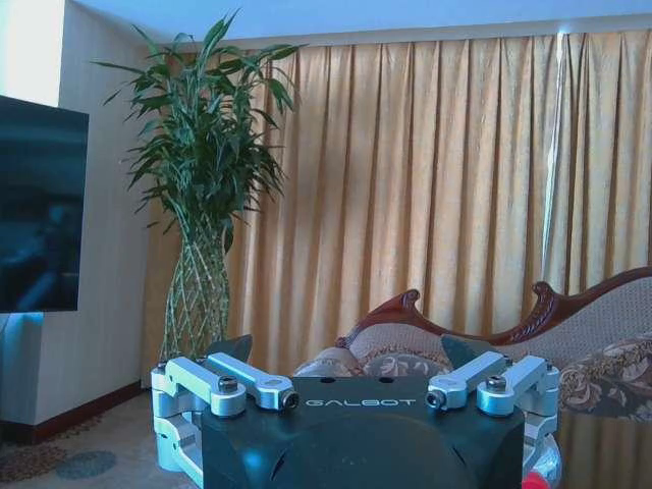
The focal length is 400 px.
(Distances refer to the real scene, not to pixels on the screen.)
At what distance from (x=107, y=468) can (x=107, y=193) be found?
4.872 ft

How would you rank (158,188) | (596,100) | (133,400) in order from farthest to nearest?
(133,400)
(596,100)
(158,188)

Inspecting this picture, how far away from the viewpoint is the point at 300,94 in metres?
2.57

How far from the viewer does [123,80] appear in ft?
7.98

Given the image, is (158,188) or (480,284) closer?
(158,188)

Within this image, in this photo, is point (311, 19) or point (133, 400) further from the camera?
point (133, 400)

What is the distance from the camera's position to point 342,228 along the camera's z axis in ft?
8.23

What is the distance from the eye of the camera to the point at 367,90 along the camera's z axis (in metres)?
2.48

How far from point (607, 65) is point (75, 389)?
11.437 ft

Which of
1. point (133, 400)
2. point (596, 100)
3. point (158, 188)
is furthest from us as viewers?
point (133, 400)

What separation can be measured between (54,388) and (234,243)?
1.25 meters

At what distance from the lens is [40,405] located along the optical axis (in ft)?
6.67

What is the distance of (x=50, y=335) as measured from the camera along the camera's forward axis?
2065mm

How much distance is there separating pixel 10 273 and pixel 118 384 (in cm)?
112.6

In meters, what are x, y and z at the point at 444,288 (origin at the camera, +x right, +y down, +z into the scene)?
(0.684, 0.226, 2.340)

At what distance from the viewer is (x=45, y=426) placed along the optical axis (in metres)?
2.05

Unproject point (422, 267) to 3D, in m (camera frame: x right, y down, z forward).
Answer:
(0.562, 0.103, 2.381)

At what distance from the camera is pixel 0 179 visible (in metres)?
1.70

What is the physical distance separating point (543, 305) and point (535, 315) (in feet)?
0.20

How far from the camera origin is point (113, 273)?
2.46m

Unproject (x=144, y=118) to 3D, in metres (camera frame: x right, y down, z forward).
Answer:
(-1.192, -0.855, 2.591)

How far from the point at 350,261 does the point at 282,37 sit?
1.41 metres
